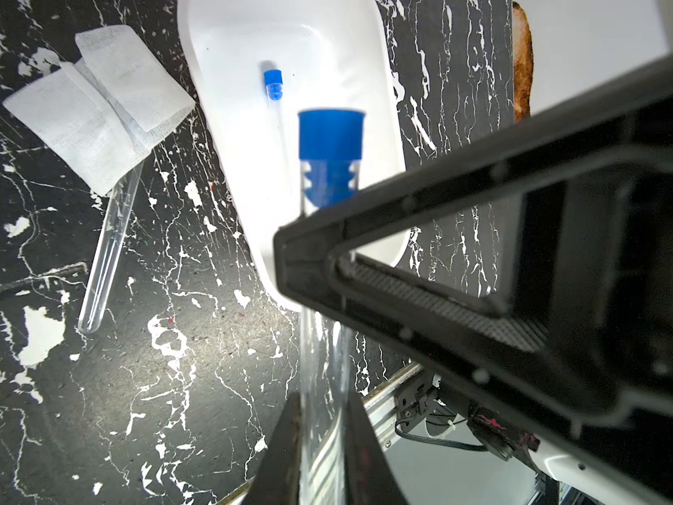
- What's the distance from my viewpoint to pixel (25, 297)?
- 18.7 centimeters
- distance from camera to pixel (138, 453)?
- 24.1 centimeters
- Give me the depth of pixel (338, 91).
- 29.0 centimeters
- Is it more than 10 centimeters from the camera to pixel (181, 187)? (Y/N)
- Y
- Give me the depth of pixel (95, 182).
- 19.6 centimeters
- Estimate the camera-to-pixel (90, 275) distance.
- 20.5 centimeters
